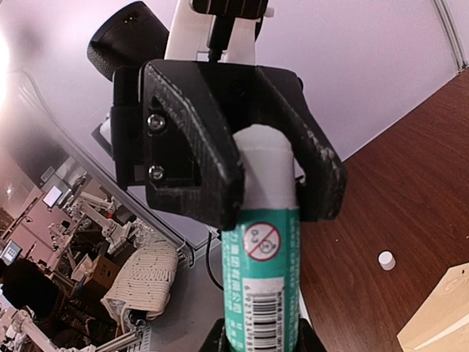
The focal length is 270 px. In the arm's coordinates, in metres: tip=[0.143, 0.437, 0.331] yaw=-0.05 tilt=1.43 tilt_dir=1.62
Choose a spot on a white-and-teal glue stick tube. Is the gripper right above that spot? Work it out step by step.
White-and-teal glue stick tube: pixel (261, 250)
Spot straight below the gripper: (261, 332)
Gap right in the picture: about 0.025 m
Gap up in the picture: about 0.004 m
Picture right, in the arm's axes = (cos(yaw), sin(yaw)) = (cos(-0.05), sin(-0.05)) = (0.999, -0.050)
Picture up, in the arm's axes = (-sin(yaw), cos(yaw)) = (0.050, 0.999)
Move = gap right * picture right + gap up * picture up = 0.025 * (0.999, -0.050) + 0.004 * (0.050, 0.999) = (0.025, 0.003) m
Target = tip + move = (0.143, 0.437) + (0.025, 0.003) = (0.168, 0.440) m
Length of the move = sqrt(0.025^2 + 0.003^2) = 0.025 m
Lined up (within 0.02 m)? 0.025 >= 0.02, so no
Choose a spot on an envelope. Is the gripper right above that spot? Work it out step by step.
Envelope: pixel (453, 340)
Spot straight below the gripper: (261, 332)
Gap right in the picture: about 0.085 m
Gap up in the picture: about 0.048 m (as if seen from straight overhead; perspective puts the point's pixel below the landing spot)
Picture right, in the arm's axes = (cos(yaw), sin(yaw)) = (cos(-0.05), sin(-0.05)) = (0.999, -0.050)
Picture up, in the arm's axes = (-sin(yaw), cos(yaw)) = (0.050, 0.999)
Move = gap right * picture right + gap up * picture up = 0.085 * (0.999, -0.050) + 0.048 * (0.050, 0.999) = (0.087, 0.044) m
Target = tip + move = (0.143, 0.437) + (0.087, 0.044) = (0.230, 0.481) m
Length of the move = sqrt(0.087^2 + 0.044^2) = 0.097 m
Lined up (within 0.02 m)? 0.097 >= 0.02, so no
